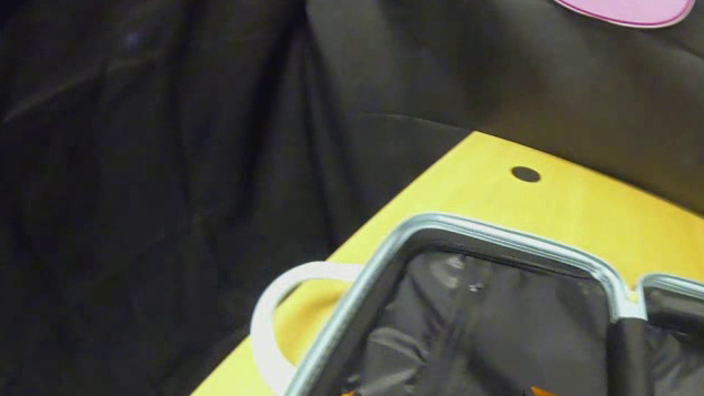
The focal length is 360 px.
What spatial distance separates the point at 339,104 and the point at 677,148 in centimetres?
67.1

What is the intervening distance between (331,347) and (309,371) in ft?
0.08

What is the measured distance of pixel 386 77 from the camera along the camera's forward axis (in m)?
0.68

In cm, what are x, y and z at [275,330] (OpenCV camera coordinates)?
(-7.4, 12.9, 29.6)

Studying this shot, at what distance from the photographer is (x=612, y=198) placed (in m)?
0.49

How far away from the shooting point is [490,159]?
1.936 ft

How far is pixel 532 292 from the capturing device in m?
0.27

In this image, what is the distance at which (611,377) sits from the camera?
174 mm

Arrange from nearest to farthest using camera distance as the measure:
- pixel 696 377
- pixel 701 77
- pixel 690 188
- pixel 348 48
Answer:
1. pixel 696 377
2. pixel 701 77
3. pixel 690 188
4. pixel 348 48

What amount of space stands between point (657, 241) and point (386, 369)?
469mm

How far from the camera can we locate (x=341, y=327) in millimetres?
229

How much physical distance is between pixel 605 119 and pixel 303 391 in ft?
2.07

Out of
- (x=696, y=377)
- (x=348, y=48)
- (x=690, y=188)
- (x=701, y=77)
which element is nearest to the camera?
(x=696, y=377)

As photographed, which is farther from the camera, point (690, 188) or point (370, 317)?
point (690, 188)

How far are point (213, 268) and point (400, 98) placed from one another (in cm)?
54.3

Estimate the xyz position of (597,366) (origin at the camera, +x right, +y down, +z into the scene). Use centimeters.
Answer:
(18.2, 14.5, 19.3)

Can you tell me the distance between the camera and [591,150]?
0.54 meters

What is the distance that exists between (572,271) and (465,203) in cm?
21.0

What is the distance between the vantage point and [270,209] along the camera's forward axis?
77.5 centimetres

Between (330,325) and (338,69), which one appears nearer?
(330,325)

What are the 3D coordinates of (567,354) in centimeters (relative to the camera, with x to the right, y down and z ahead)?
(16.2, 13.6, 21.0)

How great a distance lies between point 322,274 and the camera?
0.30 metres

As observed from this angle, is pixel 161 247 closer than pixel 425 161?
Yes
